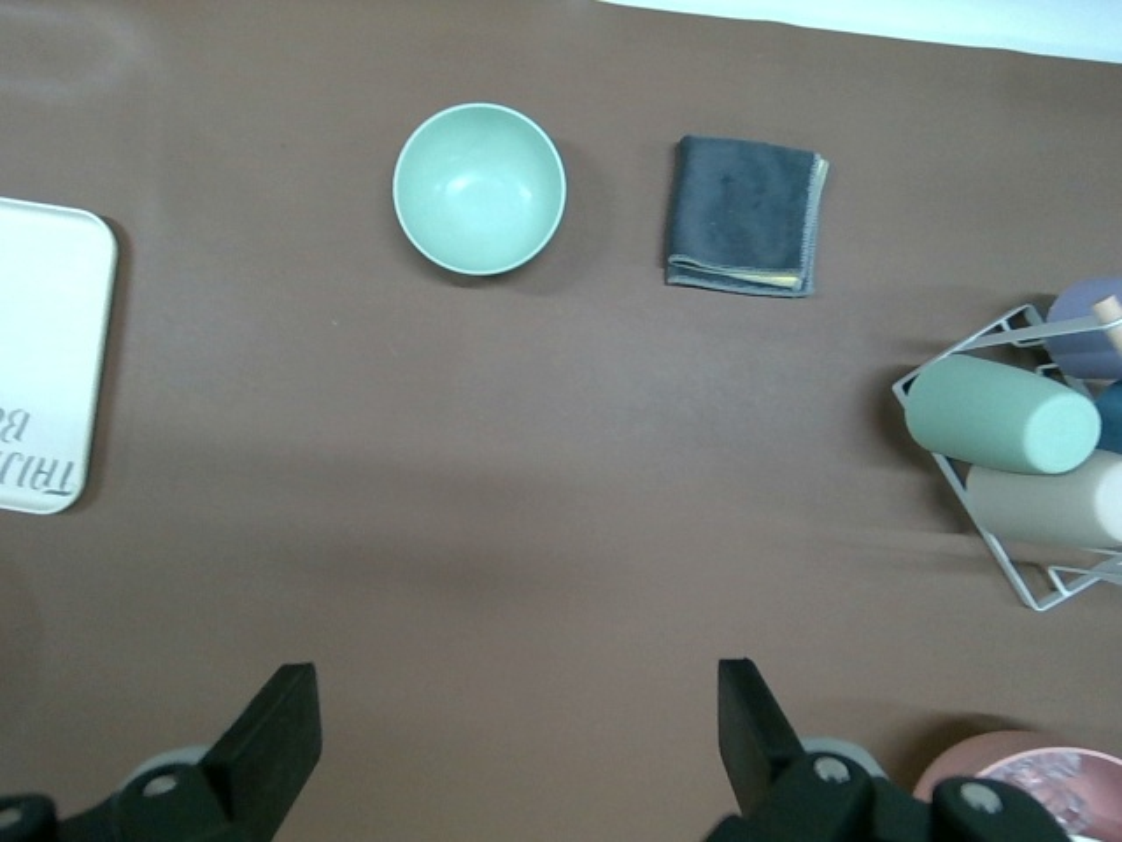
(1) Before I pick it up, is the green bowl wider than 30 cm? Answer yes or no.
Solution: No.
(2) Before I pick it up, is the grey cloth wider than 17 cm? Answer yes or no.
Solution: No.
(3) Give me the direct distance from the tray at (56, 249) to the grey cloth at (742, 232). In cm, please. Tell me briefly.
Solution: From the tray at (56, 249) to the grey cloth at (742, 232) it is 59.0 cm.
